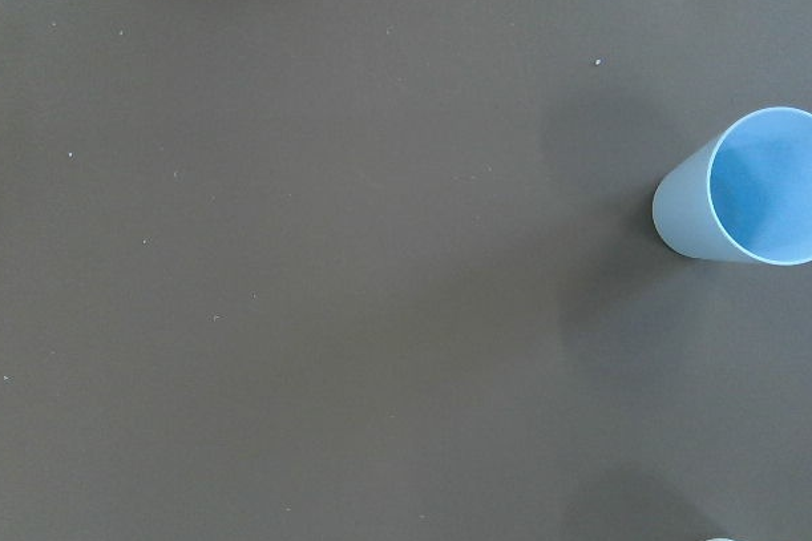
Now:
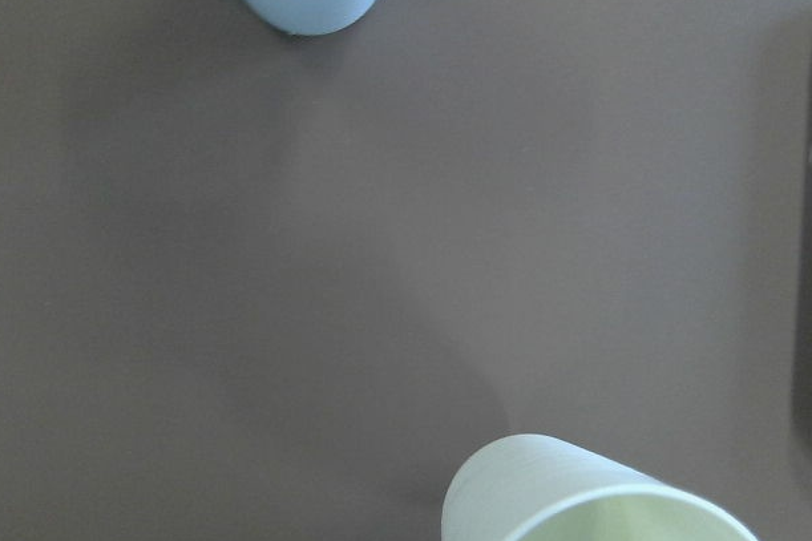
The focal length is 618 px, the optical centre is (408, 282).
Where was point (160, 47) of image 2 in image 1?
[611, 276]
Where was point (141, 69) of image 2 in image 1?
[602, 292]
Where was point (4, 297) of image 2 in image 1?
[537, 443]
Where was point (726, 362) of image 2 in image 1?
out of view
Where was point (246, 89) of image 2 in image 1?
[665, 296]
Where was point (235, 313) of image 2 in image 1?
[674, 437]
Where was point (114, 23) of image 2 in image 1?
[583, 265]
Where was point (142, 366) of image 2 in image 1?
[623, 477]
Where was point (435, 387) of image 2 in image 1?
[801, 471]
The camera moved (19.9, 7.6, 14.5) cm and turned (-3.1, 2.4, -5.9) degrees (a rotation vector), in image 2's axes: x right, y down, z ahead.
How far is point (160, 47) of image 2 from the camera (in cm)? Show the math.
Match in image 1: (611, 276)
Lens distortion: small
With the camera's turn undone = (611, 276) rotated by (3.1, -2.4, 5.9) degrees = (584, 262)
Shift in x = 584 - 160 = 424 px
Pixels from centre = 584 - 408 = 176 px
Depth = (focal length * move right - pixels from centre * move ahead) / shift = (618 * 19.9 - 176 * 14.5) / 424 = (12298.2 - 2552) / 424 = 9746.2 / 424 = 23.0 cm
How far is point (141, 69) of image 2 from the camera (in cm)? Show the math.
Match in image 1: (602, 292)
Lens distortion: small
With the camera's turn undone = (602, 292) rotated by (3.1, -2.4, 5.9) degrees = (574, 277)
Shift in x = 574 - 141 = 433 px
Pixels from centre = 574 - 408 = 166 px
Depth = (focal length * move right - pixels from centre * move ahead) / shift = (618 * 19.9 - 166 * 14.5) / 433 = (12298.2 - 2407) / 433 = 9891.2 / 433 = 22.8 cm
